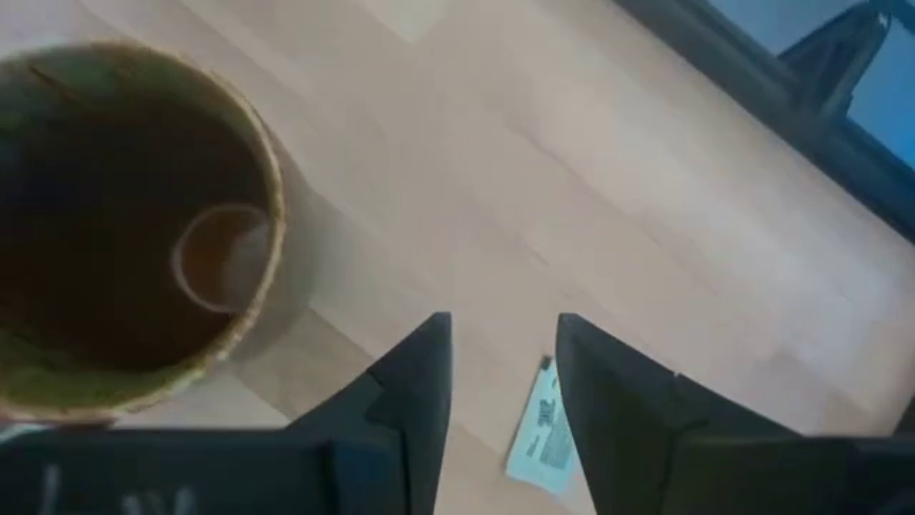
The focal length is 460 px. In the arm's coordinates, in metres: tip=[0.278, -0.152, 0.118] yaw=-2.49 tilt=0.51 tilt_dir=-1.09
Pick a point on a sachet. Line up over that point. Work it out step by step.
Sachet: pixel (543, 438)
Going straight down, the gripper lands at: (451, 324)
Gap right in the picture ≈ 0.048 m
Gap up in the picture ≈ -0.058 m
Picture right, in the arm's axes = (cos(yaw), sin(yaw)) = (cos(-2.49), sin(-2.49)) = (-0.795, -0.606)
Picture up, in the arm's axes = (-sin(yaw), cos(yaw)) = (0.606, -0.795)
Move = gap right * picture right + gap up * picture up = 0.048 * (-0.795, -0.606) + (-0.058) * (0.606, -0.795) = (-0.073, 0.017) m
Target = tip + move = (0.278, -0.152) + (-0.073, 0.017) = (0.205, -0.135) m
Length of the move = sqrt((-0.073)^2 + 0.017^2) = 0.075 m
Lined up already (within 0.02 m)? 0.075 >= 0.02, so no
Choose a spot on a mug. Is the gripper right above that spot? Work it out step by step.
Mug: pixel (129, 228)
Going straight down, the gripper lands at: (451, 324)
Gap right in the picture ≈ -0.136 m
Gap up in the picture ≈ 0.038 m
Picture right, in the arm's axes = (cos(yaw), sin(yaw)) = (cos(-2.49), sin(-2.49)) = (-0.795, -0.606)
Picture up, in the arm's axes = (-sin(yaw), cos(yaw)) = (0.606, -0.795)
Move = gap right * picture right + gap up * picture up = -0.136 * (-0.795, -0.606) + 0.038 * (0.606, -0.795) = (0.131, 0.052) m
Target = tip + move = (0.278, -0.152) + (0.131, 0.052) = (0.409, -0.100) m
Length of the move = sqrt(0.131^2 + 0.052^2) = 0.141 m
Lined up (within 0.02 m)? 0.141 >= 0.02, so no
